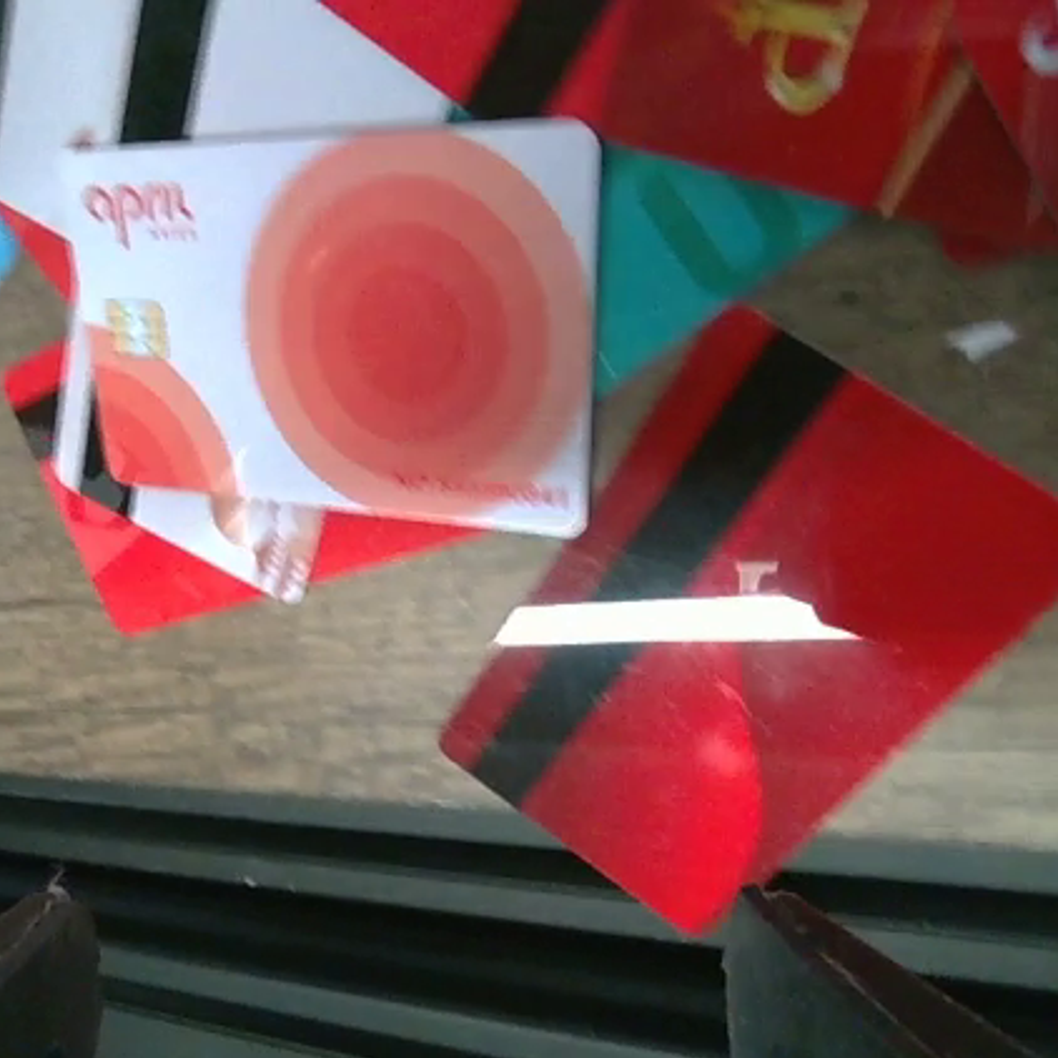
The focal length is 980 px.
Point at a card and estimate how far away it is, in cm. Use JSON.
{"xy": [798, 565], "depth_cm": 13.0}
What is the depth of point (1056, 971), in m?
0.136
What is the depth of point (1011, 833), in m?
0.131
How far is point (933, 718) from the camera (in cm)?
13.0
